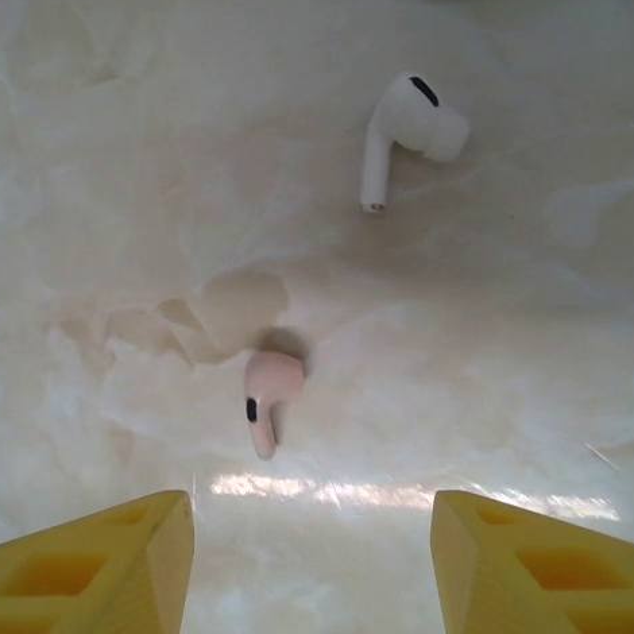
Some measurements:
Query: If the white earbud at pixel x=412, y=118 were spun around to face directly toward the pink earbud at pixel x=274, y=374, which side of the picture would it be facing, right or left?
Result: left
Query: Which side of the photo, bottom or top, should a crop start from so that the pink earbud at pixel x=274, y=374 disappears before the white earbud at pixel x=412, y=118?
Result: bottom
Query: Suppose this picture is shown in an ordinary, unmirrored preview. Does the pink earbud at pixel x=274, y=374 appear on the left or right side of the white earbud at pixel x=412, y=118?
Result: left
